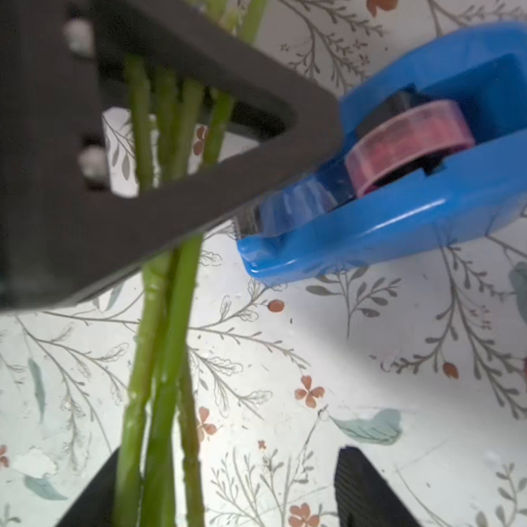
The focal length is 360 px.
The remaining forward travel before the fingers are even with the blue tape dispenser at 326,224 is 54 millimeters.
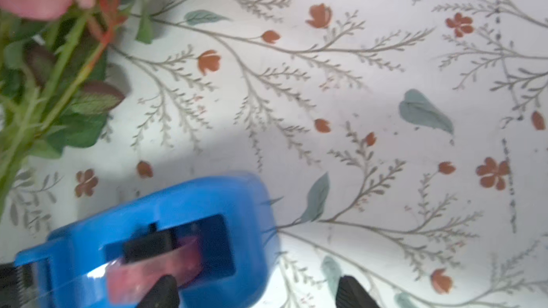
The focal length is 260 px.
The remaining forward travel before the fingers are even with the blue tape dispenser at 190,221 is 19 millimeters.
